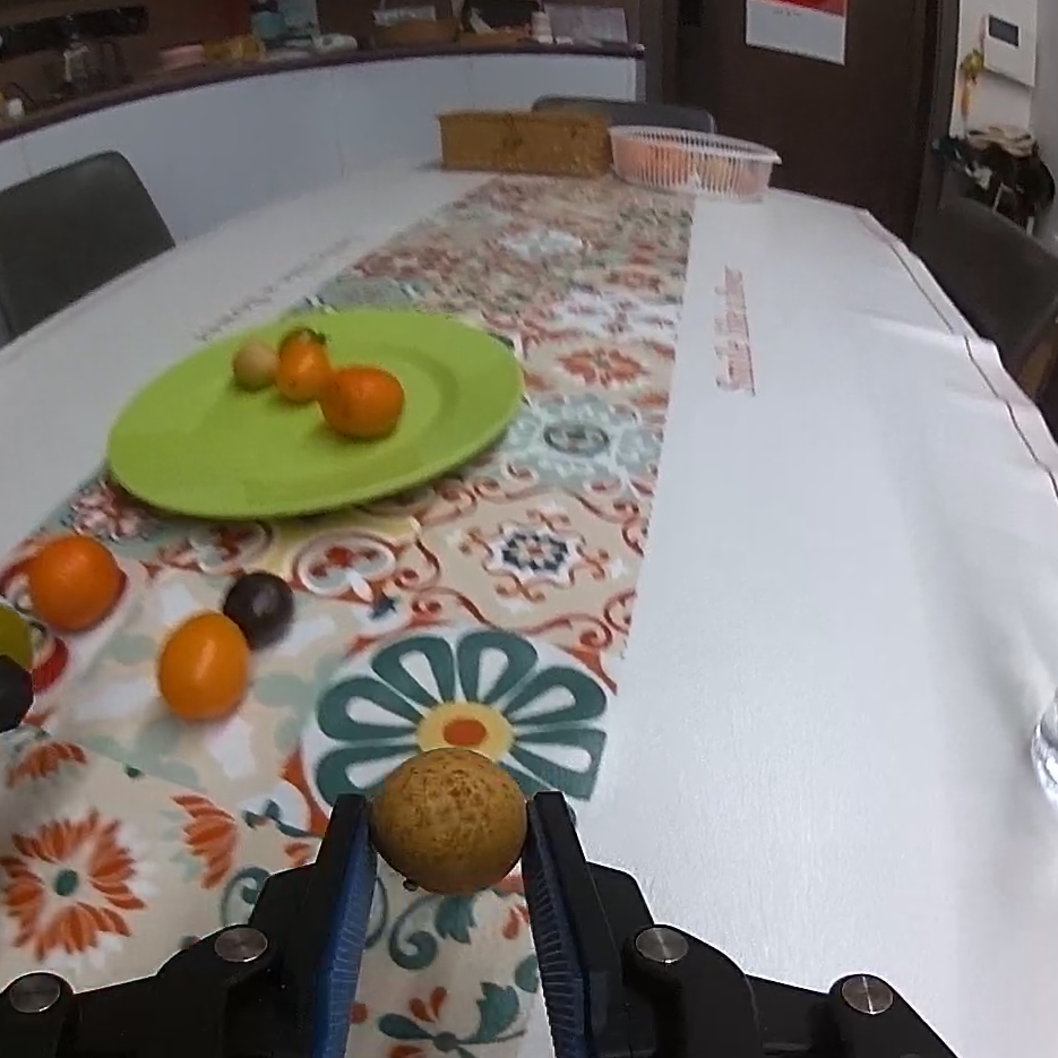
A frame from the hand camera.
- What is the depth of the green plate near (201, 445) relative to the brown speckled fruit near (447, 813), as seen from the camera: closer or farther?
1. closer
2. farther
- 2. farther
- So the gripper opens to 2 inches. Is the brown speckled fruit near (447, 813) narrow enough for it?
1. Yes
2. No
- 1. Yes
- Could you check if the green plate near (201, 445) is to the left or right of the brown speckled fruit near (447, 813) in this image?
1. left
2. right
- 1. left
- Using the brown speckled fruit near (447, 813) as the anchor, say whether the dark round fruit near (258, 598) is right or left of it in the image.
1. left
2. right
- 1. left
- Suppose the dark round fruit near (258, 598) doesn't move. Would the brown speckled fruit near (447, 813) have to travel farther from the camera or closer to the camera to reach it?
1. closer
2. farther
- 2. farther
